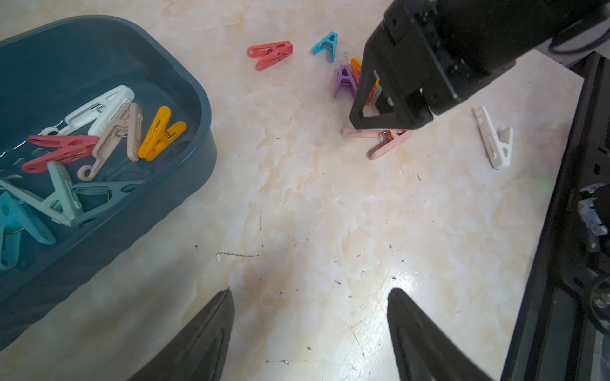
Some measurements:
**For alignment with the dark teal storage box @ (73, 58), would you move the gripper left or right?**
Left.

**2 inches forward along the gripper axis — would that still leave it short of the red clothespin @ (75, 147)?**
Yep.

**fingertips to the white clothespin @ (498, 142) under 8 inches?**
Nope.

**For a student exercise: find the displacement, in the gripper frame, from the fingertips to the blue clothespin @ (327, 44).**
1.2 inches to the right, 4.6 inches up, 10.9 inches forward.

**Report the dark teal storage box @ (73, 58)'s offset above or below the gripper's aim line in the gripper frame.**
3.8 inches up.

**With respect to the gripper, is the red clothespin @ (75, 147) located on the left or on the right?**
Left.

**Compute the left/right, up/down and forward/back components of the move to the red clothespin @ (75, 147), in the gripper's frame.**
8.0 inches to the left, 1.2 inches up, 4.7 inches forward.

